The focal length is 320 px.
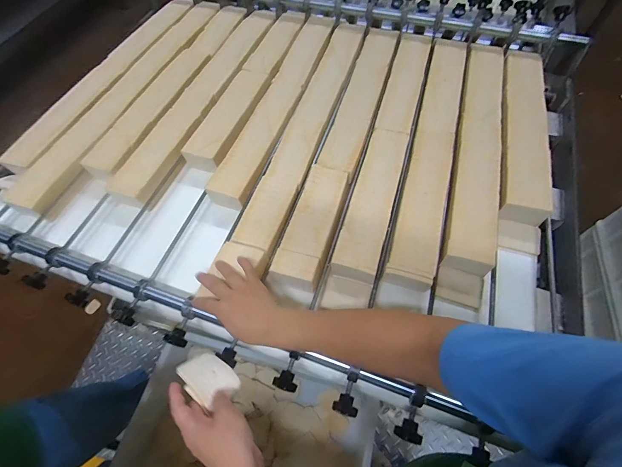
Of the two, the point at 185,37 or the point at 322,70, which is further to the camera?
the point at 185,37

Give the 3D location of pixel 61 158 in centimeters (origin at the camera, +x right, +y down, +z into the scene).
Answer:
(-54.4, -16.3, 69.0)

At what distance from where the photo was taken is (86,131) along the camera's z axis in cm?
72.4

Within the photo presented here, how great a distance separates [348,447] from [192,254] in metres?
0.76

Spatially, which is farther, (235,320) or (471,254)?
(471,254)

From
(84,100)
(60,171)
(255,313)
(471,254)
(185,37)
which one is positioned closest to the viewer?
(255,313)

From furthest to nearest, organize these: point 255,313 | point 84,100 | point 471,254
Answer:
point 84,100 → point 471,254 → point 255,313

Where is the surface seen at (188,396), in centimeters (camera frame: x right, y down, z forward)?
(-15.9, 21.2, 41.1)

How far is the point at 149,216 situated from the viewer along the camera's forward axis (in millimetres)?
660

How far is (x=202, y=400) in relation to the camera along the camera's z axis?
1.336 ft

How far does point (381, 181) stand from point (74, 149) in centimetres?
67.1

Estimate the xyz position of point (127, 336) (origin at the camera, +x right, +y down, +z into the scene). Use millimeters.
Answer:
(-818, 460, 1408)

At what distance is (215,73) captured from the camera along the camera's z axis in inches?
31.30

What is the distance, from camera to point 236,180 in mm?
624

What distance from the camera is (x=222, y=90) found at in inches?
30.01

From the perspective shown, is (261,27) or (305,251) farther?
(261,27)

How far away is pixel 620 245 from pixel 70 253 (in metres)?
1.48

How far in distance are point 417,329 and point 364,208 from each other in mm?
260

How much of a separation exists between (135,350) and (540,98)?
1.67m

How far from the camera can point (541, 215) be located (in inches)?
22.53

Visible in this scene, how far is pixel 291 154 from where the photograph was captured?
2.125 feet

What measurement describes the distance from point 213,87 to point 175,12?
1.244 ft

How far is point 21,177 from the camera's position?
685 millimetres
